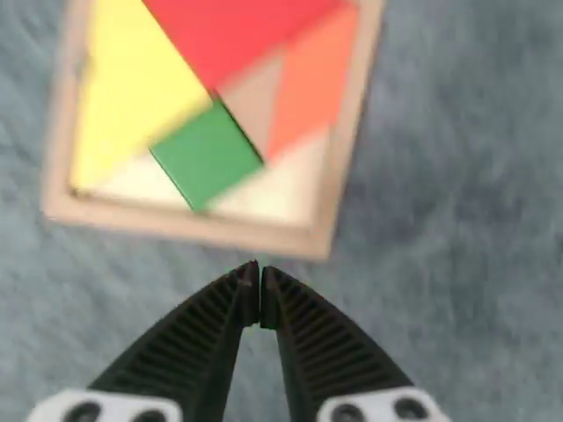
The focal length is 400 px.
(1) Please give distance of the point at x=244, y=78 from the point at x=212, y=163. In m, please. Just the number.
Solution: 0.036
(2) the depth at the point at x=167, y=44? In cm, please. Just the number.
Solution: 15.4
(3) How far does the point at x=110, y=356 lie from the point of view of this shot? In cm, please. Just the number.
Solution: 18.2
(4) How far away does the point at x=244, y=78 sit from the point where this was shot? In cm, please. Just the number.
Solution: 15.9
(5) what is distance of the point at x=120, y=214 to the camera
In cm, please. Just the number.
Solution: 16.5
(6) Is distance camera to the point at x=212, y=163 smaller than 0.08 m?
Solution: no
